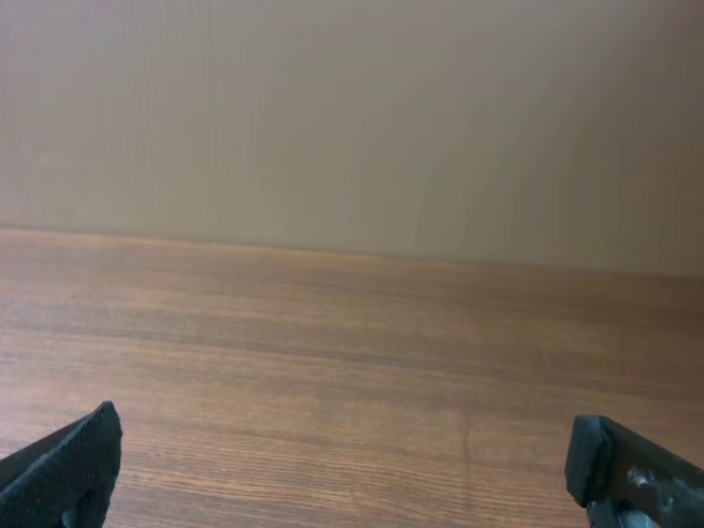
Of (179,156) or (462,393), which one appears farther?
(179,156)

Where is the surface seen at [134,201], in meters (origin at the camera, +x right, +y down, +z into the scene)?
(-0.291, -0.083, 0.631)

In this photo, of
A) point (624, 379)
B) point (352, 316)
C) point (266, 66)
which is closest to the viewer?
point (624, 379)

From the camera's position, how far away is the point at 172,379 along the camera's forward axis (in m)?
0.389

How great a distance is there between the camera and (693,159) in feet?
1.826

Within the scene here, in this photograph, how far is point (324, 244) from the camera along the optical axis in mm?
638

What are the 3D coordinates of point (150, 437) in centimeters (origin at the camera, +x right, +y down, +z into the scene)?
(-14.1, 12.2, 33.2)

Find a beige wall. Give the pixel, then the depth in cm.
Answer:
(357, 118), 56.4 cm

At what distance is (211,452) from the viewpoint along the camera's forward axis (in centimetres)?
32.2

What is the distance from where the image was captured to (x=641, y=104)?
0.536 m

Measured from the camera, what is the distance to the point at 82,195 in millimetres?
632

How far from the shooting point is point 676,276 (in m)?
0.617

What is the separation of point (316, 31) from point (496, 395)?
422 millimetres

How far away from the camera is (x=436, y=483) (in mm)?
309

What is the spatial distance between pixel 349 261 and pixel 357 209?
69 millimetres

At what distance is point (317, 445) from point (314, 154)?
0.365 meters

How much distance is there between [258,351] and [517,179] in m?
0.373

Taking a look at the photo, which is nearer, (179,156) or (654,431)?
(654,431)
